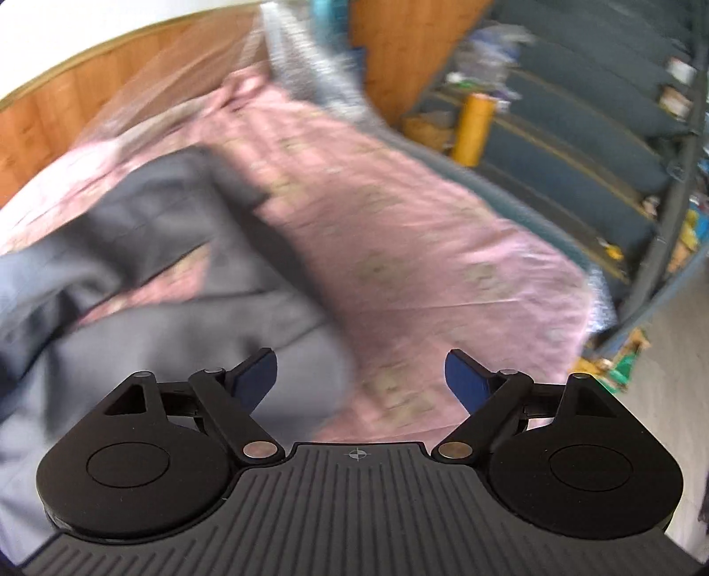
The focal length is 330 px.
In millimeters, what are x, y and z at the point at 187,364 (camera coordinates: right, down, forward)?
(-155, 76, 269)

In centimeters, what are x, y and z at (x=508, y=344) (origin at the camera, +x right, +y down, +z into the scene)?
(15.8, 6.5, 31.7)

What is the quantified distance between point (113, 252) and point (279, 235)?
22.2cm

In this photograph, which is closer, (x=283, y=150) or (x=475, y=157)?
(x=283, y=150)

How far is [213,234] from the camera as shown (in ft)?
1.262

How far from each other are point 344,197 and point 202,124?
0.362m

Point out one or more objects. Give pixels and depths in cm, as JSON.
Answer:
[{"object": "garment", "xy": [146, 266], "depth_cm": 34.1}]

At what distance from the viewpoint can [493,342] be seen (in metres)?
0.319

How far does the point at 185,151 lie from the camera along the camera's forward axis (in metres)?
0.455

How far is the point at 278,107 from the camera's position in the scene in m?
0.606

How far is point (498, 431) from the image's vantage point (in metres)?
0.064

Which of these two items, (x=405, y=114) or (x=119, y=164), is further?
(x=405, y=114)

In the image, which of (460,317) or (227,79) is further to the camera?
(227,79)

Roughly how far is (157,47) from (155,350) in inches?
21.54

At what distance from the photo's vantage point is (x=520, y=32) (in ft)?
2.944

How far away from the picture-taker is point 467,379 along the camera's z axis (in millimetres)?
111

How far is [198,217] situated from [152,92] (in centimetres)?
33.4

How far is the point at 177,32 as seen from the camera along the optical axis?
41.5cm
